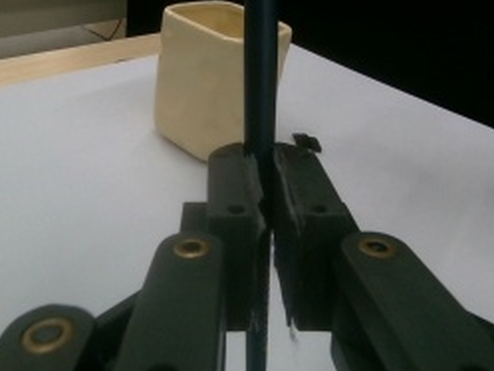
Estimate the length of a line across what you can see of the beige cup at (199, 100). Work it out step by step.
Real span ~ 12.9 cm
Edge pixels: (199, 2), (199, 157)
Apparent span = 157 - 2 = 155 px
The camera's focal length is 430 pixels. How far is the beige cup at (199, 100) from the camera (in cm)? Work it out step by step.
Distance from the camera = focal length * real span / apparent span = 430 * 12.9 / 155 = 35.8 cm
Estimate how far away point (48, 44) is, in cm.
156.9
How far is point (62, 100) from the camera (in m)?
0.405
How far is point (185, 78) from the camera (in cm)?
32.7
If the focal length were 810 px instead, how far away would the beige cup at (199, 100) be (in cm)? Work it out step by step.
Distance from the camera = focal length * real span / apparent span = 810 * 12.9 / 155 = 67.4 cm
